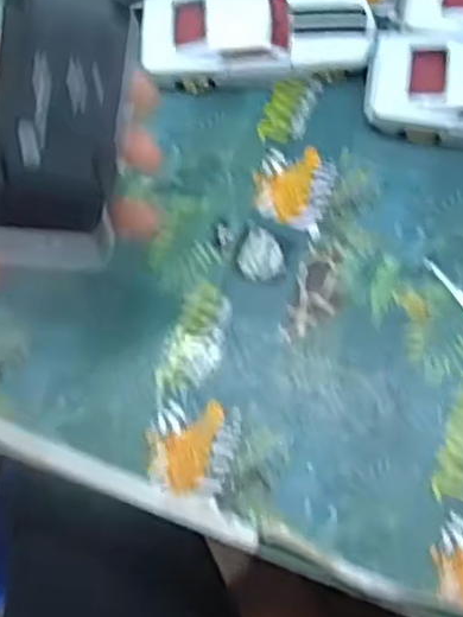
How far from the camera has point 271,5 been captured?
0.41 m

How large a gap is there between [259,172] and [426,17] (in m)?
0.13

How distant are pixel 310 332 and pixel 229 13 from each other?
178 millimetres

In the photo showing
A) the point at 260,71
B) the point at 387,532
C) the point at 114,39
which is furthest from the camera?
the point at 260,71

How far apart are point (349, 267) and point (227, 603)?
356mm

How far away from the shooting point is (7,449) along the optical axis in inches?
16.04

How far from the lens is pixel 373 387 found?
0.40 m

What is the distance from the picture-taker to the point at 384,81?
16.27 inches

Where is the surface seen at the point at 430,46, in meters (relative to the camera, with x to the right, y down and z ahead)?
(0.108, -0.141, 0.408)

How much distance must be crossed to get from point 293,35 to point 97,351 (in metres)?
0.20

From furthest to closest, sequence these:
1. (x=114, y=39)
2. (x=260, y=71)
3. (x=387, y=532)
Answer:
(x=260, y=71) → (x=387, y=532) → (x=114, y=39)

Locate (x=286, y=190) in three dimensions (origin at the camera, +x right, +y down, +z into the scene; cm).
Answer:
(3.0, -6.5, 42.8)

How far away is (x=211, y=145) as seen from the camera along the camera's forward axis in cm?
43.6

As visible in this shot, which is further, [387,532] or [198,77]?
[198,77]

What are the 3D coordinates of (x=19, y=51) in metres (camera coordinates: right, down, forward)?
(-0.078, -0.094, 0.281)

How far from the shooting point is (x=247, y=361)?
40.5 centimetres

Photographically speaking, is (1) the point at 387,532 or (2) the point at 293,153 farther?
(2) the point at 293,153

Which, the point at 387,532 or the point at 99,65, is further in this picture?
the point at 387,532

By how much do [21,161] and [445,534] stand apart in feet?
0.82

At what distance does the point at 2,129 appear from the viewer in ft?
0.94

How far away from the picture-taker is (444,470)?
0.39 metres

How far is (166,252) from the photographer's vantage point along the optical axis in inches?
16.60

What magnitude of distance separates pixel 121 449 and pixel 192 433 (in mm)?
35
